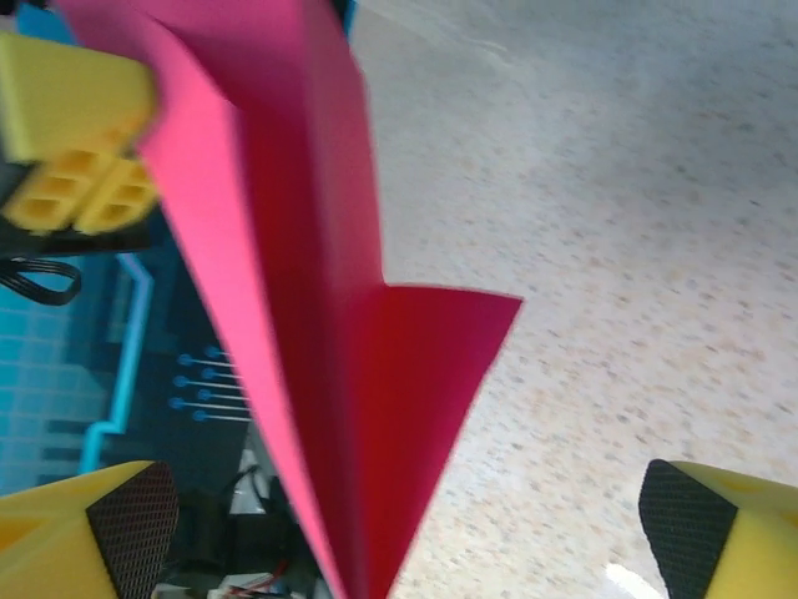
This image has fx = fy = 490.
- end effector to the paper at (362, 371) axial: 3.3 cm
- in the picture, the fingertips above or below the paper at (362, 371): below
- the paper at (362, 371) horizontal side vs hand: left
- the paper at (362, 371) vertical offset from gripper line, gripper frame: up 0.4 cm
